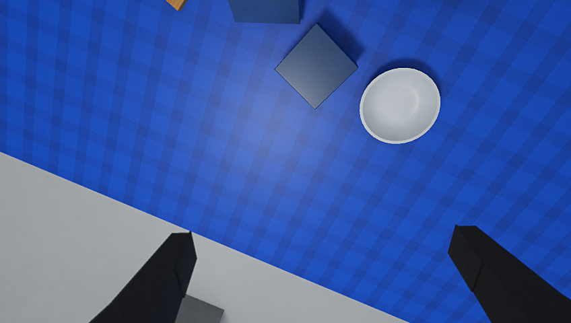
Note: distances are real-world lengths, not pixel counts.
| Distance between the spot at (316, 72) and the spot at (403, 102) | 106 mm |
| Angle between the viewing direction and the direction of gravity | 25° |
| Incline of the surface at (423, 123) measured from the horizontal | 57° |
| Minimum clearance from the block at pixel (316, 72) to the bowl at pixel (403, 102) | 22 mm |
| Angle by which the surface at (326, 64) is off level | 0° |
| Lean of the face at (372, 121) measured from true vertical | 39° |
